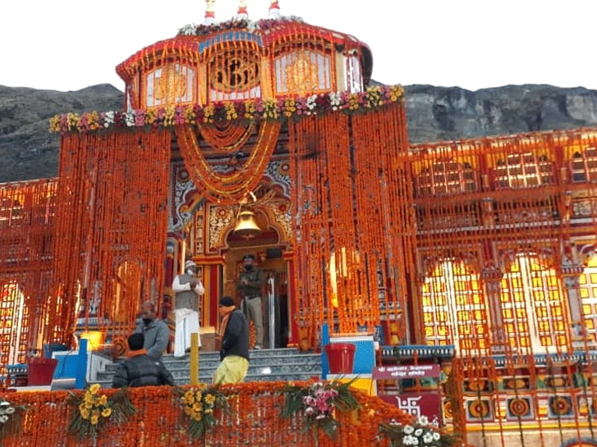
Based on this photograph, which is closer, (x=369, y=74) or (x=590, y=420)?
(x=590, y=420)

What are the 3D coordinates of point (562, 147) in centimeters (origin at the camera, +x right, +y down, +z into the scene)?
(511, -148, 1308)

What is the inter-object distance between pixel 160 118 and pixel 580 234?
28.5 ft

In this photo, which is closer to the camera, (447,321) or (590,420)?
(590,420)

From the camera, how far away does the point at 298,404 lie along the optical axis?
668cm

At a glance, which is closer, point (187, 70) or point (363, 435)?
point (363, 435)

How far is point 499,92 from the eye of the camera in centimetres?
3260

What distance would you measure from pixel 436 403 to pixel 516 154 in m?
5.51

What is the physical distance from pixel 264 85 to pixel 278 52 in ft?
2.66

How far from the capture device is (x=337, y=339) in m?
10.8

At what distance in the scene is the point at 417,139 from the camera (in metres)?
28.8

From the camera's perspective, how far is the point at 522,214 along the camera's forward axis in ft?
43.9

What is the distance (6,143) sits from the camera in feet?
98.2

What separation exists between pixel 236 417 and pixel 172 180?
7.83 meters

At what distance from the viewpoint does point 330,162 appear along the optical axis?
492 inches

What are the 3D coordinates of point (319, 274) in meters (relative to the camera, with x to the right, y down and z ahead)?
(0.37, 0.92, 11.97)

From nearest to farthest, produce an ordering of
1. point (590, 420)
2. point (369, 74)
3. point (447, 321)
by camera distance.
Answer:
point (590, 420) < point (447, 321) < point (369, 74)

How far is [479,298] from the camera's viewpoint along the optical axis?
13.3m

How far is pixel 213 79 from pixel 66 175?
3618 millimetres

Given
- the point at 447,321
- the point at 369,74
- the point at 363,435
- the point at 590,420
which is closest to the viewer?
the point at 363,435

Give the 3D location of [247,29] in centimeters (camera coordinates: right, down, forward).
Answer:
(-111, -424, 1448)

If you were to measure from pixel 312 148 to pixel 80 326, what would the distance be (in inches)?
214

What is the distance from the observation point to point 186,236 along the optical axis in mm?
14300
